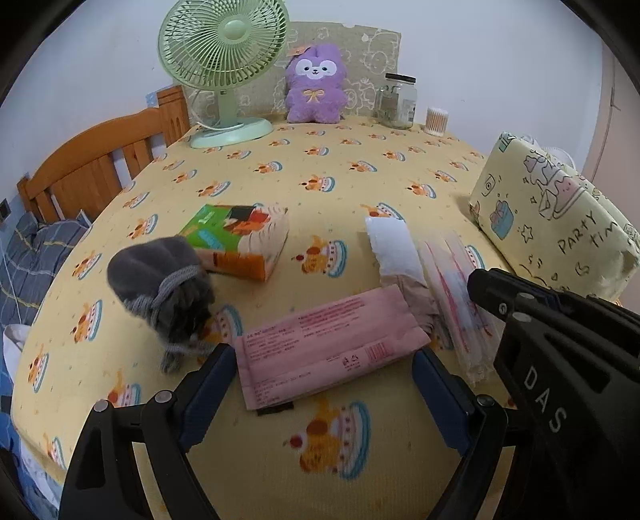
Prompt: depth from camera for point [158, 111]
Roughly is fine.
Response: ~42 centimetres

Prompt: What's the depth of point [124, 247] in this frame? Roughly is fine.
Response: ~18 centimetres

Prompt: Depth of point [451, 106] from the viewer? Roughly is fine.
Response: ~52 centimetres

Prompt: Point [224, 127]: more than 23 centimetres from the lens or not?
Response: yes

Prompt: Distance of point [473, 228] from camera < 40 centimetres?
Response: yes

